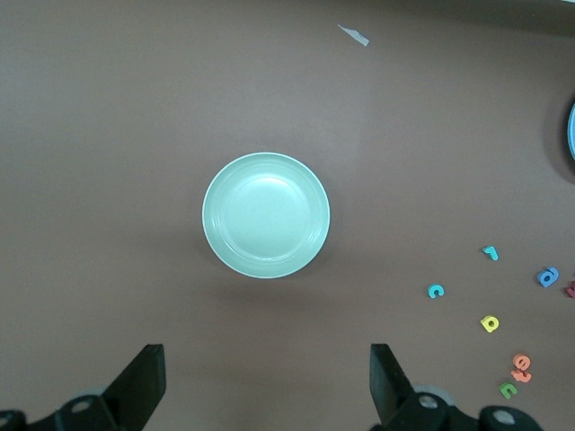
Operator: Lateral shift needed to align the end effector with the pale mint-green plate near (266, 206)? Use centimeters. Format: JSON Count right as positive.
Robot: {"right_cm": -2.9}
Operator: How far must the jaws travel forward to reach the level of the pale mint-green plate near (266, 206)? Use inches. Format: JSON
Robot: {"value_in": 15.7}
